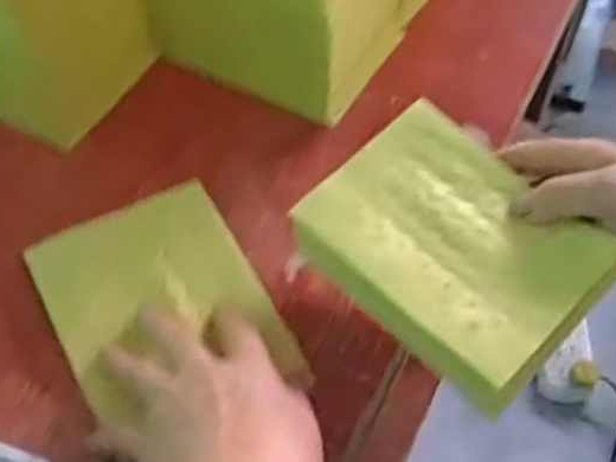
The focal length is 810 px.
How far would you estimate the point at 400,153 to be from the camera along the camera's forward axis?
501 millimetres

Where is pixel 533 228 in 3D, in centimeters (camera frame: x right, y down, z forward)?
(13.1, -0.2, 46.9)

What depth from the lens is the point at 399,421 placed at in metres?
0.99

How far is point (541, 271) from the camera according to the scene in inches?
18.11

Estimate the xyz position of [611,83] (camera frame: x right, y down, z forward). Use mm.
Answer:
(689, -335, 1820)

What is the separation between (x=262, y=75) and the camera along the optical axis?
604mm

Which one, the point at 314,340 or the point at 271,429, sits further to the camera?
the point at 314,340

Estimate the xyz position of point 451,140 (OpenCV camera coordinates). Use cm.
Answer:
(9.0, -5.7, 50.4)

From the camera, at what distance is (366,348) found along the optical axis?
49.5 centimetres

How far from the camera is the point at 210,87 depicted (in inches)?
23.88

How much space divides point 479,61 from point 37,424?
44.1cm

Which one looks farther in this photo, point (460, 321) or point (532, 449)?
point (532, 449)

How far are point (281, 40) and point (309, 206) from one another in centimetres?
14.9

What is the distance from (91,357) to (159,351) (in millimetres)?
58

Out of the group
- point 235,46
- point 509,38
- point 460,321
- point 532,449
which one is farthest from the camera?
point 532,449

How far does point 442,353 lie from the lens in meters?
0.44

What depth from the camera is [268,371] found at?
439 millimetres

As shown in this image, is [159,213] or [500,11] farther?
[500,11]

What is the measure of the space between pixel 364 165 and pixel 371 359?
0.12 metres

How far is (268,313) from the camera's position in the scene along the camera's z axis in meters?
0.50

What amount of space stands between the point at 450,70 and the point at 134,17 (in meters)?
0.26

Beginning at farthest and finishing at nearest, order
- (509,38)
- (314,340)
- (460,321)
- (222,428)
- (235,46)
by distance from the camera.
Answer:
(509,38) → (235,46) → (314,340) → (460,321) → (222,428)

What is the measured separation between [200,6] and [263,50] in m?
0.05
